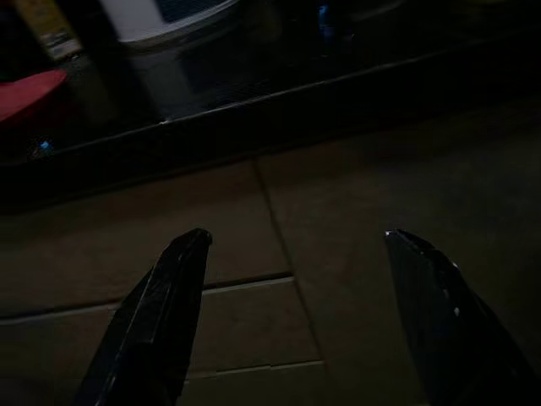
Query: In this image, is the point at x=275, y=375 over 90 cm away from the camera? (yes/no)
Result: No
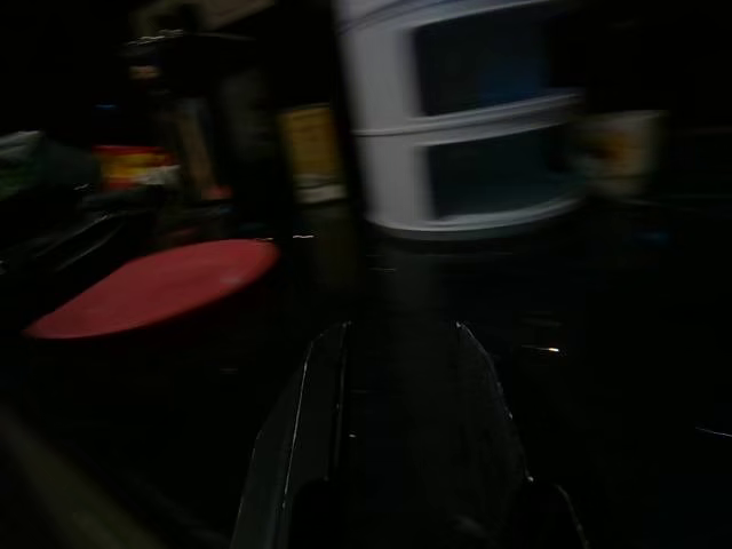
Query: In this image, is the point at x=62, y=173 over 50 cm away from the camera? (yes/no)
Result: Yes
